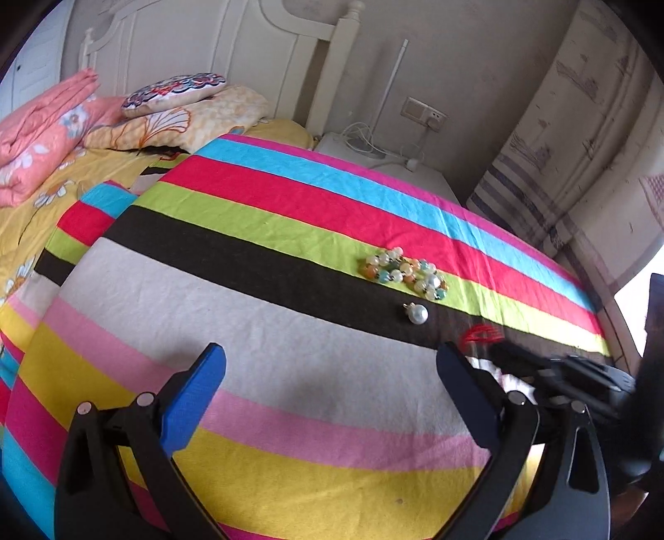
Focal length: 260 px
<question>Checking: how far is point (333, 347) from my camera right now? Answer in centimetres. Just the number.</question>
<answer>14.4</answer>
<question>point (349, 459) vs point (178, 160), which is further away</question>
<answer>point (178, 160)</answer>
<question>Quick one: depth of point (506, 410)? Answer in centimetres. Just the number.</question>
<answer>6.0</answer>
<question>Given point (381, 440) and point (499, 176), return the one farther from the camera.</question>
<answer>point (499, 176)</answer>
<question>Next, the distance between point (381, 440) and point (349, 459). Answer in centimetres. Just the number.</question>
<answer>2.0</answer>
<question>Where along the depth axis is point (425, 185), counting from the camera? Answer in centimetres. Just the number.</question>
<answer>75.0</answer>
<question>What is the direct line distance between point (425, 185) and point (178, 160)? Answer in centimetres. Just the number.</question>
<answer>71.9</answer>
